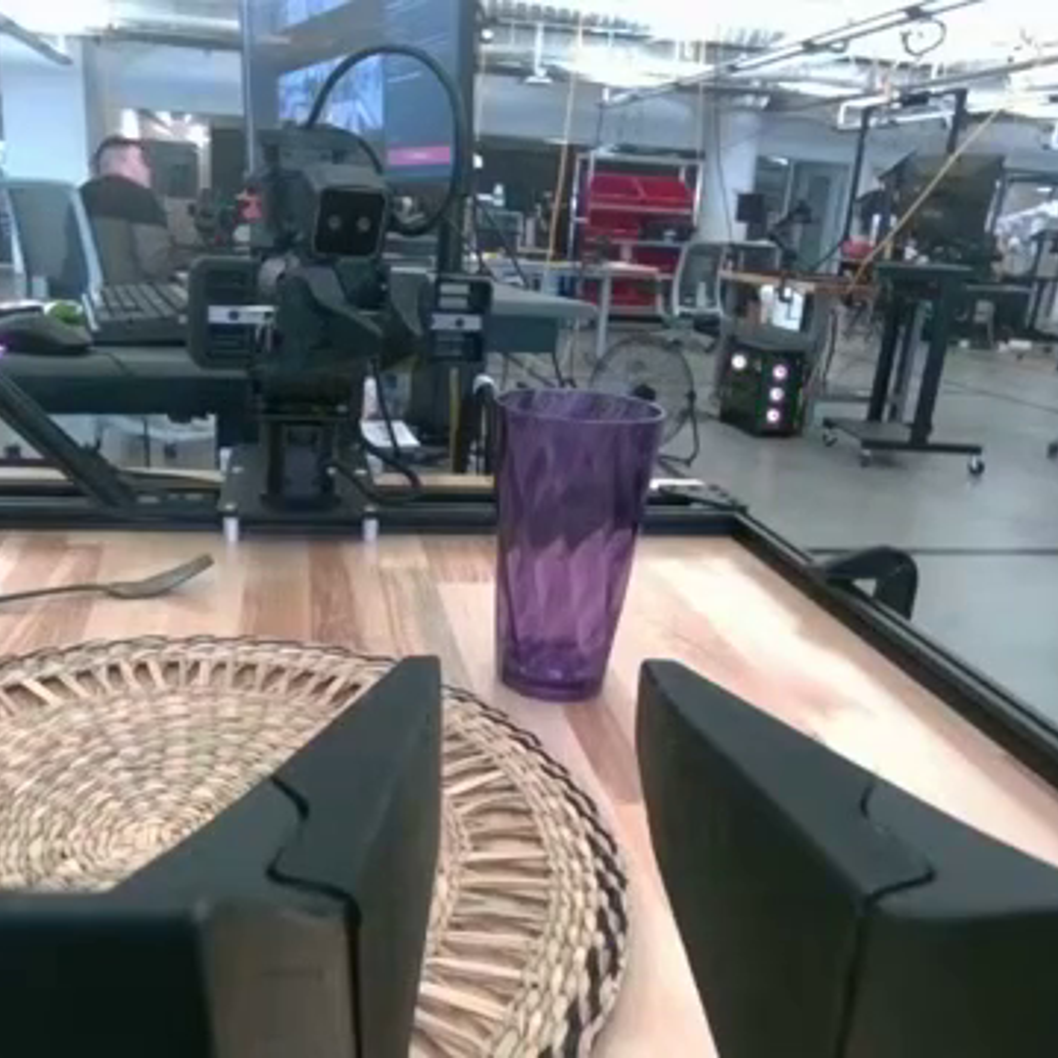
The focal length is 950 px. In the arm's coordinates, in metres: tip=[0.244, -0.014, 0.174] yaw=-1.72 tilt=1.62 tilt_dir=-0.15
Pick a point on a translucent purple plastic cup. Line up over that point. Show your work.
Translucent purple plastic cup: pixel (583, 436)
Spot straight below the gripper: below the picture
Error right in the picture: about 0.056 m
Error up in the picture: about 0.356 m
Picture right, in the arm's axes = (cos(yaw), sin(yaw)) = (cos(-1.72), sin(-1.72)) = (-0.149, -0.989)
Picture up, in the arm's axes = (-sin(yaw), cos(yaw)) = (0.989, -0.149)
Move = error right * picture right + error up * picture up = 0.056 * (-0.149, -0.989) + 0.356 * (0.989, -0.149) = (0.344, -0.108) m
Target = tip + move = (0.244, -0.014) + (0.344, -0.108) = (0.588, -0.122) m
Distance to move = sqrt(0.344^2 + (-0.108)^2) = 0.361 m
Lined up already (within 0.02 m)? 0.361 >= 0.02, so no
